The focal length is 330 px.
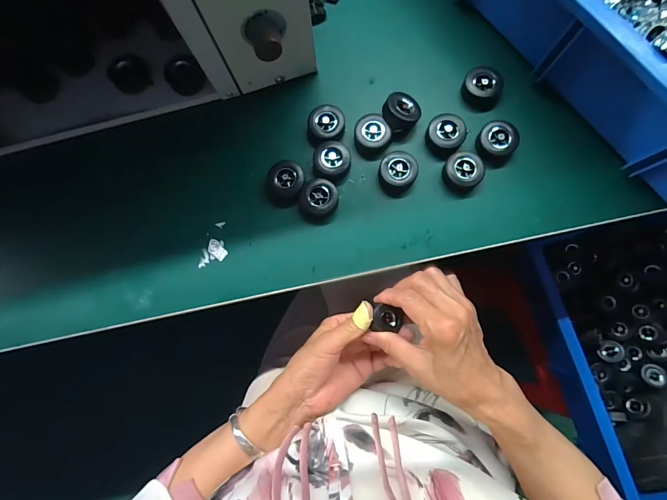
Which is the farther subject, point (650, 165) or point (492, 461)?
point (492, 461)

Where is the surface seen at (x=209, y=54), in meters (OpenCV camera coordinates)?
(-0.112, -0.177, 0.301)

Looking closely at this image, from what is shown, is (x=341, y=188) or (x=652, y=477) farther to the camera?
(x=652, y=477)

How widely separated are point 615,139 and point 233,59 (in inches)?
14.68

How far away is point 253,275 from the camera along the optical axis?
337 mm

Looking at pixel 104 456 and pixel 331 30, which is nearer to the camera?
pixel 331 30

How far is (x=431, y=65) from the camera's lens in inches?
14.09

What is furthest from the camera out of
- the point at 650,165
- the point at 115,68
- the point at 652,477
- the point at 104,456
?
the point at 104,456

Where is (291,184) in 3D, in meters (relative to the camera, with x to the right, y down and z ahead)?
(-0.043, -0.066, 0.336)

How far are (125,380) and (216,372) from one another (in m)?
0.422

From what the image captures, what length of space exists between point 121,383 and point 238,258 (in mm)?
1302

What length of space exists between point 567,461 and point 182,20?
50.8cm

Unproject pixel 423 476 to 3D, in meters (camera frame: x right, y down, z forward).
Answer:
(0.071, 0.181, 0.265)

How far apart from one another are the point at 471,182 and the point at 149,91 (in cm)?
35.1

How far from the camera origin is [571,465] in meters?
0.311

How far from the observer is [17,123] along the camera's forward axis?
365mm

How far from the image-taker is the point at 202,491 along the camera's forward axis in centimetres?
31.4

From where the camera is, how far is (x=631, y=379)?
1.732ft

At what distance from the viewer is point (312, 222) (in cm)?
33.8

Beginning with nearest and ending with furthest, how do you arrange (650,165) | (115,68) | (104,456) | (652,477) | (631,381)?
1. (650,165)
2. (115,68)
3. (652,477)
4. (631,381)
5. (104,456)

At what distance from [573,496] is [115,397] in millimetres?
1484

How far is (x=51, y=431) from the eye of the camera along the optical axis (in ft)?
3.737

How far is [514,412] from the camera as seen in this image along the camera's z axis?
0.302 metres
